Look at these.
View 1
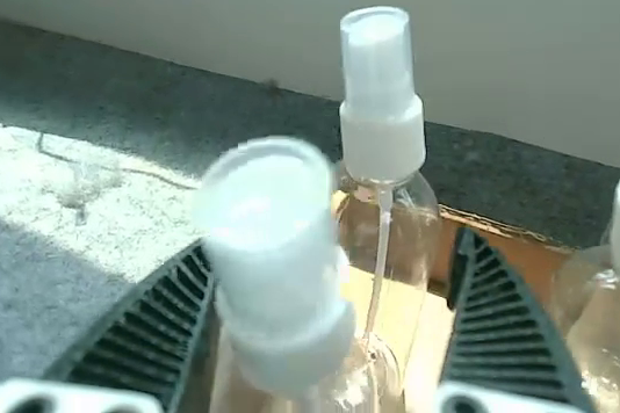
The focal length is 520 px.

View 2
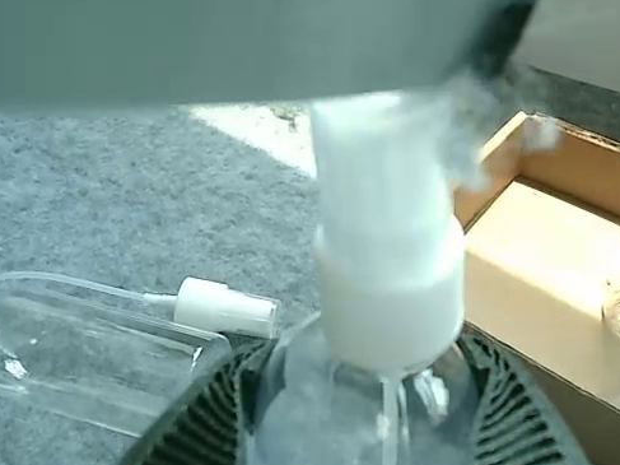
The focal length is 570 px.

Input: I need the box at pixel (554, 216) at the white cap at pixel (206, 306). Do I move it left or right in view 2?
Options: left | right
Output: left
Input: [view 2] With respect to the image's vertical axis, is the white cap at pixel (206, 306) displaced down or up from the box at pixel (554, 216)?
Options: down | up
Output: down
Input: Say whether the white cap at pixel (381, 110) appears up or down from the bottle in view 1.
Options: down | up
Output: up
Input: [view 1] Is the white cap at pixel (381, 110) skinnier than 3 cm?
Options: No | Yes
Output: Yes
